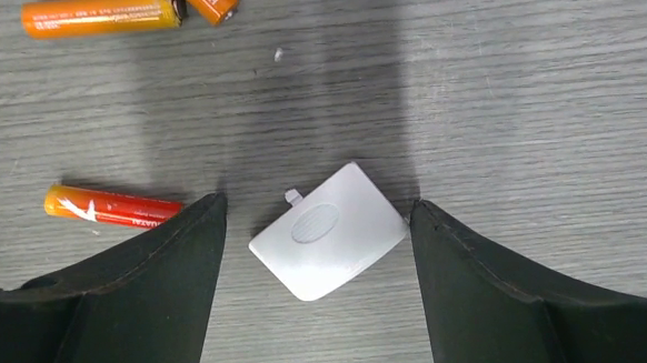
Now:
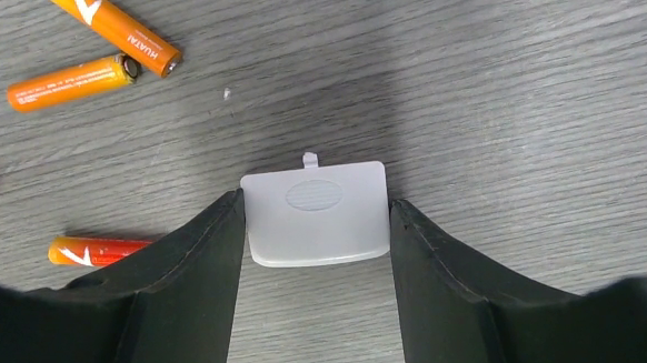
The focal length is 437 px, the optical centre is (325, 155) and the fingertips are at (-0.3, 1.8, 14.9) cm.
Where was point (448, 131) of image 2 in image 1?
[490, 126]
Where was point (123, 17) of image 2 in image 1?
out of view
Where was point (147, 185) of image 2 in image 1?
[168, 140]
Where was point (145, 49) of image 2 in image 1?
out of view
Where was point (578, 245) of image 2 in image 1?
[580, 246]
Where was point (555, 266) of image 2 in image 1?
[555, 263]
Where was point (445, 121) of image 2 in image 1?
[493, 116]
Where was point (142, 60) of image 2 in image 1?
[197, 3]
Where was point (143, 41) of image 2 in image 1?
out of view
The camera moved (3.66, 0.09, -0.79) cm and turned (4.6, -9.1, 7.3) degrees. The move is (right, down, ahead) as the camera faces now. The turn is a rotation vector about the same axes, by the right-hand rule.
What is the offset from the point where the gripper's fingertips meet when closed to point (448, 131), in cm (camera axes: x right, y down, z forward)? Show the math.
Match in image 1: (490, 126)
Lens distortion: small
Without the rotation = (490, 126) rotated by (-4.6, 9.1, -7.3) degrees = (571, 133)
Shift in x = 571 − 448 = 123 px
Pixels from centre = 571 − 325 = 246 px
Depth = (focal length × move right − pixels from centre × move ahead) ÷ shift = (437 × 3.66 − 246 × (-0.79)) ÷ 123 = (1599.42 − (-194.34)) ÷ 123 = 1793.76 ÷ 123 = 14.6 cm
Right of the camera = (x − centre x) × depth ÷ focal length = (448 − 325) × 14.6 ÷ 437 = 4.1 cm
Down from the camera = (y − centre y) × depth ÷ focal length = (131 − 155) × 14.6 ÷ 437 = -0.8 cm
From the fingertips = (right, down, depth) − fingertips = (4.1, -0.8, 14.6) − (-0.3, 1.8, 14.9) = (4.4, -2.6, -0.3) cm
Would the fingertips close on that exact spot? no
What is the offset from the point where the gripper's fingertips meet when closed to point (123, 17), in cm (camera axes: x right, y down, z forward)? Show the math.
Match in image 1: out of view, so can't triangulate
Estimated depth ≈ 13.2 cm
Right of the camera = (x − centre x) × depth ÷ focal length = (123 − 325) × 13.2 ÷ 437 = -6.1 cm
Down from the camera = (y − centre y) × depth ÷ focal length = (17 − 155) × 13.2 ÷ 437 = -4.2 cm
From the fingertips = (right, down, depth) − fingertips = (-6.1, -4.2, 13.2) − (-0.3, 1.8, 14.9) = (-5.8, -6.0, -1.7) cm
Would the fingertips close on that exact spot? no
